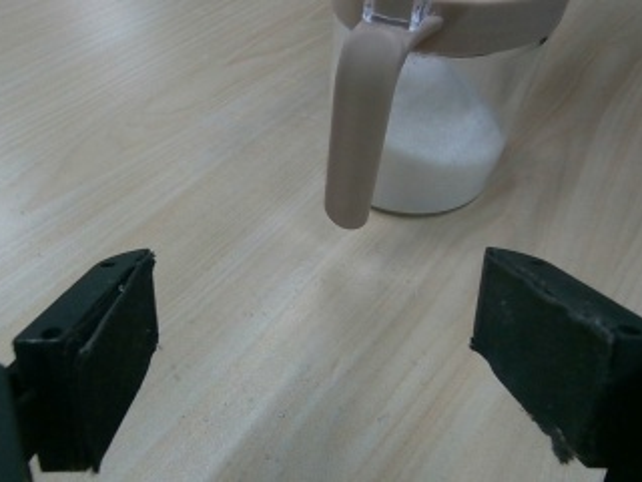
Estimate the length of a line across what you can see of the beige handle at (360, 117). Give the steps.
Actual size ≈ 6.4 cm
Edge pixels: (326, 209), (395, 27)
Size in pixels = √((395 − 326)² + (209 − 27)²) = 195 px
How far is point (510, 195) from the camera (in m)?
0.200
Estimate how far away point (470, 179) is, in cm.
18.6
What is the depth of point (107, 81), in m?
0.281
